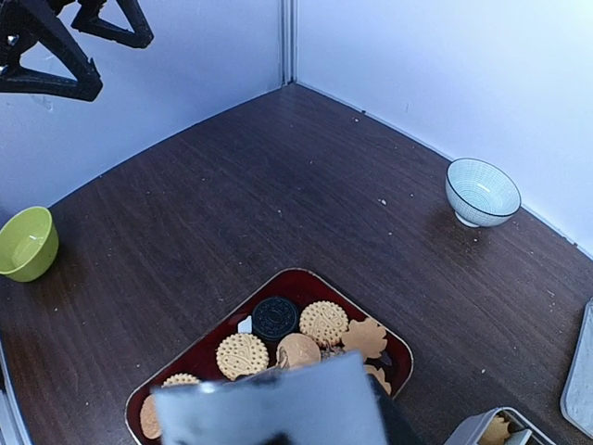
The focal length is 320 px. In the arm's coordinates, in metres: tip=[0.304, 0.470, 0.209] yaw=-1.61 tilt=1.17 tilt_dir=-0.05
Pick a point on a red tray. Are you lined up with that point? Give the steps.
Red tray: at (299, 285)
Where the gripper would land, going straight down: (302, 434)
Error right in the image ≈ -0.002 m
Error up in the image ≈ 0.151 m
Image right, in the arm's axes = (cos(yaw), sin(yaw)) = (cos(-1.61), sin(-1.61)) = (-0.039, -0.999)
Image up, in the arm's axes = (-sin(yaw), cos(yaw)) = (0.999, -0.039)
Move = error right × image right + error up × image up = -0.002 × (-0.039, -0.999) + 0.151 × (0.999, -0.039) = (0.151, -0.004) m
New position = tip + move = (0.304, 0.470) + (0.151, -0.004) = (0.455, 0.466) m
Distance to move = √(0.151² + (-0.004)²) = 0.151 m
Lined up (within 0.02 m)? 0.151 ≥ 0.02, so no
